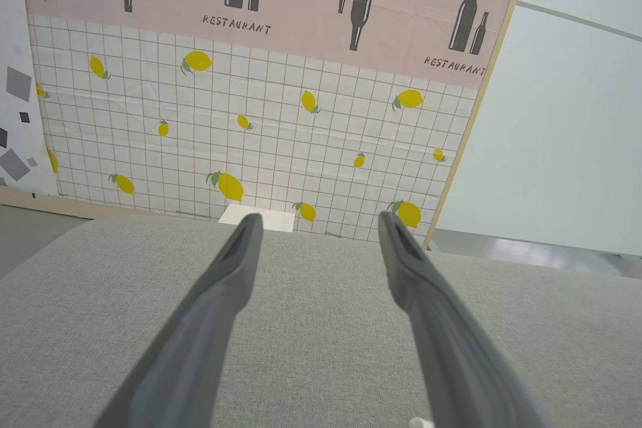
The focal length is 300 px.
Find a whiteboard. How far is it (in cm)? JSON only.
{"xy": [574, 180], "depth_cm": 104.9}
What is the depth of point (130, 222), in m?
0.41
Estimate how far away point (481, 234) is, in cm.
114.1
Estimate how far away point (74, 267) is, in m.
0.31
